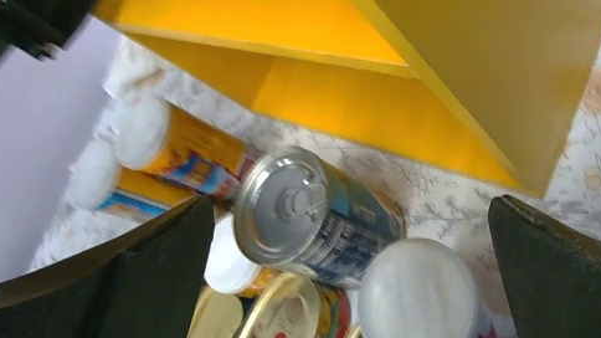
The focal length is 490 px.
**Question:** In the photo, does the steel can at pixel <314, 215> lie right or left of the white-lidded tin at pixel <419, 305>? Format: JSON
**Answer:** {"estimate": "left"}

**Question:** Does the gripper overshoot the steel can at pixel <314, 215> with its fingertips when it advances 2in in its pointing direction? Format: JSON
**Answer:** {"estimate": false}

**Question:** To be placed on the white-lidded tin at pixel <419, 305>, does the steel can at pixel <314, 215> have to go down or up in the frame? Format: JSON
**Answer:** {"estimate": "down"}

